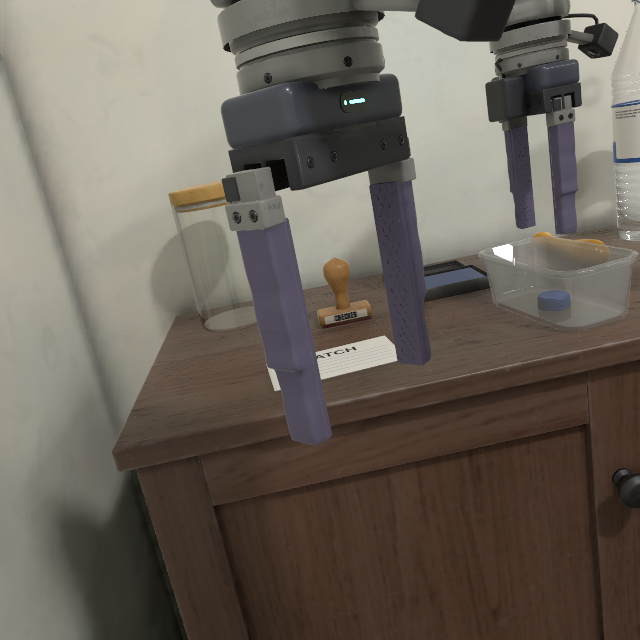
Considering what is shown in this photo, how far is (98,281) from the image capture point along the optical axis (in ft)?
2.903

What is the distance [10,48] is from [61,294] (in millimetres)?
322

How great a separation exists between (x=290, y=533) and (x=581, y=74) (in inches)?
29.22

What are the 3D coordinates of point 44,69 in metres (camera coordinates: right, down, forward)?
(-0.360, -0.328, 0.804)

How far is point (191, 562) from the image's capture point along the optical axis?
55.5cm

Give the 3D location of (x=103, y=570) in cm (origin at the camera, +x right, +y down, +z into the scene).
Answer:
(-27.4, 31.7, 77.8)

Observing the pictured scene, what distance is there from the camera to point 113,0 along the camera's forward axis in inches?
31.10

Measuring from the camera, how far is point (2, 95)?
77.2cm

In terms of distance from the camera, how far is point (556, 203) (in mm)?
563

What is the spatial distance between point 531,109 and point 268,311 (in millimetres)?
404

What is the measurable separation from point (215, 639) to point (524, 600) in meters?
0.306

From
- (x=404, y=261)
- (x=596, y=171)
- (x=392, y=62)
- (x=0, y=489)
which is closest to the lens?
(x=404, y=261)

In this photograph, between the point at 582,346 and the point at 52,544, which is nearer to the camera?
the point at 582,346

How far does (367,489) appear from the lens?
562 mm

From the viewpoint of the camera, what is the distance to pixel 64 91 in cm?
81.3

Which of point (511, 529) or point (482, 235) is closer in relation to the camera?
point (511, 529)

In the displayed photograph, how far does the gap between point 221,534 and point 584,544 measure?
353 mm

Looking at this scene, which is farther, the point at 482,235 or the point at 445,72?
the point at 482,235

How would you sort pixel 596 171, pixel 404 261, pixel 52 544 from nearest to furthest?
1. pixel 404 261
2. pixel 52 544
3. pixel 596 171

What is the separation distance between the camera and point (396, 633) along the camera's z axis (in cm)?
60.9

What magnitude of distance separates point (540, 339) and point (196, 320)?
478mm

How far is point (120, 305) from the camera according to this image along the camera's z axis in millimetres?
897

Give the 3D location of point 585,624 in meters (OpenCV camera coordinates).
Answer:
(0.272, 0.312, 0.630)
